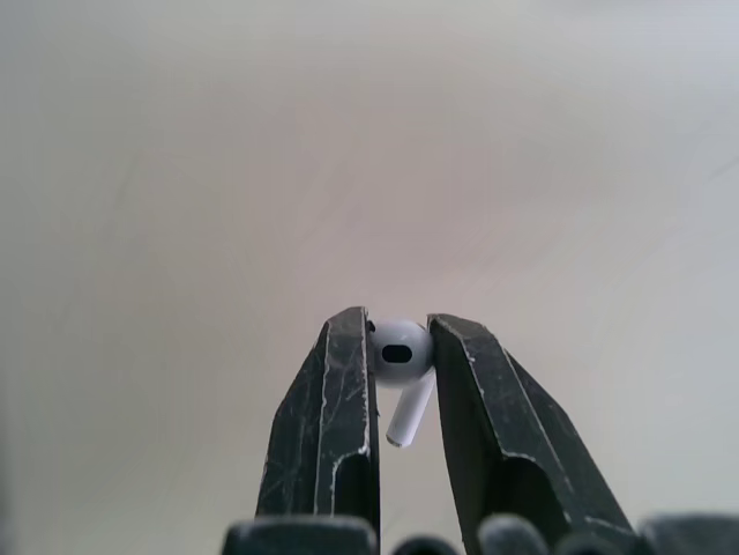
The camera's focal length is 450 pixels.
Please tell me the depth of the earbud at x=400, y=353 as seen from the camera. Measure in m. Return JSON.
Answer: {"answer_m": 0.094}
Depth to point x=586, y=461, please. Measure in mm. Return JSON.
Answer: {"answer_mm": 60}
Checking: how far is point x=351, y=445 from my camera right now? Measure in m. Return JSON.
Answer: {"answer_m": 0.060}
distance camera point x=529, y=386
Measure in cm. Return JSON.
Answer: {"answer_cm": 6.9}
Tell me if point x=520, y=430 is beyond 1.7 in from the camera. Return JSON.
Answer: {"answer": true}
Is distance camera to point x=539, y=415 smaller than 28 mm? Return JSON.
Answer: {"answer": false}
